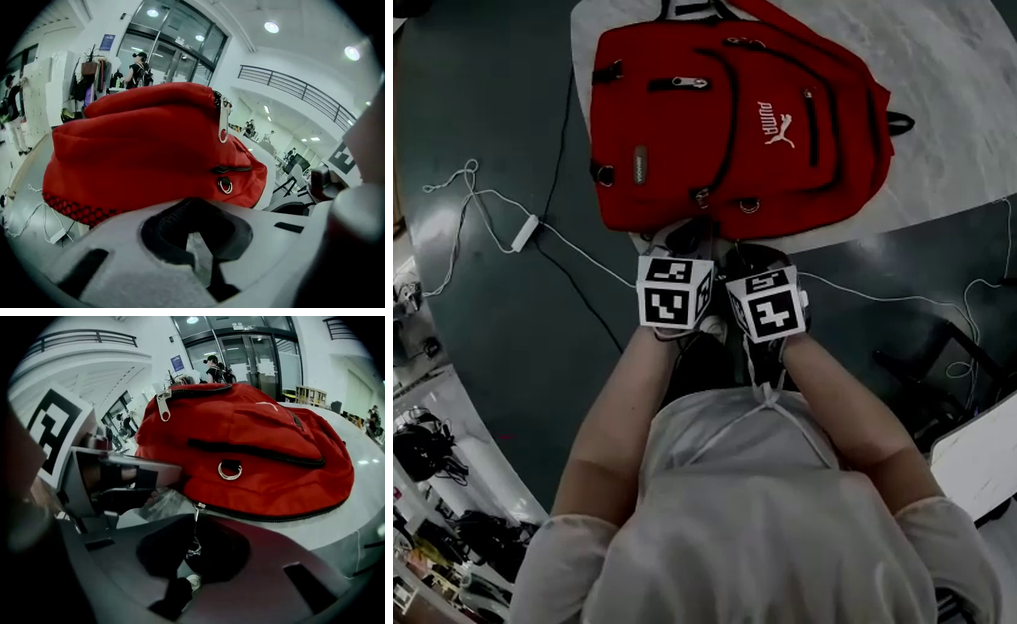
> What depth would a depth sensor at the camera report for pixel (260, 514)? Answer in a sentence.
It's roughly 3.2 inches from the lens.
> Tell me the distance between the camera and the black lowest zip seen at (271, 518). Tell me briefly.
Somewhere near 3.0 inches.
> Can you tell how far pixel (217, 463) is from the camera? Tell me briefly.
5.1 inches.
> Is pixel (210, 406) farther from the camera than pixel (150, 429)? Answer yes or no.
no
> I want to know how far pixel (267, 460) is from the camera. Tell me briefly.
Close to 4.1 inches.
